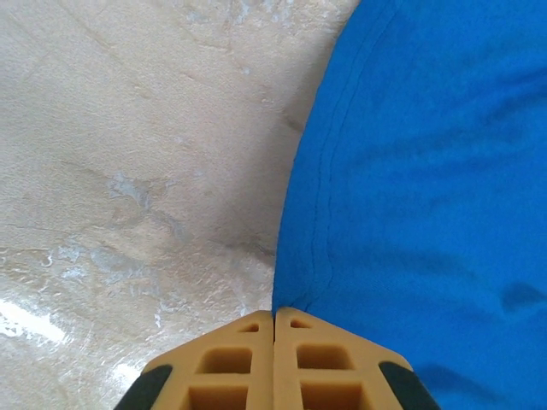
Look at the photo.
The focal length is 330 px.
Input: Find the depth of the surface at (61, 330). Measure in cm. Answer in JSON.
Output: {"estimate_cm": 12.6}
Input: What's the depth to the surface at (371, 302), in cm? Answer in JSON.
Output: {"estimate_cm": 15.7}
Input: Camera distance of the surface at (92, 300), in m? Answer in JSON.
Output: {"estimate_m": 0.130}
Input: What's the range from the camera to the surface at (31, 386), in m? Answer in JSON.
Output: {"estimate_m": 0.123}
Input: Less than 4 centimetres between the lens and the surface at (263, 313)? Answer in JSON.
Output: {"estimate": false}
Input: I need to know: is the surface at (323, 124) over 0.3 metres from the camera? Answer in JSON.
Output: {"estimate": false}
